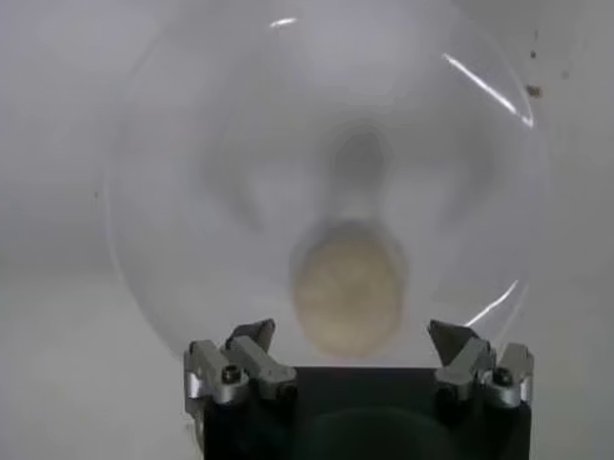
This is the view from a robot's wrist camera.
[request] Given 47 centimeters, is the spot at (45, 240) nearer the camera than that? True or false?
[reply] True.
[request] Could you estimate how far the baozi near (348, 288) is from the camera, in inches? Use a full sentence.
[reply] Along the camera's viewing axis, the baozi near (348, 288) is 12.1 inches out.
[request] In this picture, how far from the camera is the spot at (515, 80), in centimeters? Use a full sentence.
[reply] From the viewpoint of this photo, the spot at (515, 80) is 30.8 centimeters away.
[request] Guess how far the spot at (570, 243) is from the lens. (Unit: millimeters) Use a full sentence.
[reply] Seen from the camera, the spot at (570, 243) lies at a depth of 314 millimeters.
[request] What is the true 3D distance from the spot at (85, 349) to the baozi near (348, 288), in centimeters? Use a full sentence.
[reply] The estimated distance from the baozi near (348, 288) to the spot at (85, 349) is 19.6 centimeters.
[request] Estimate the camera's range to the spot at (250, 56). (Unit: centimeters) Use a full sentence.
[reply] In this image, the depth of the spot at (250, 56) is roughly 29.1 centimeters.
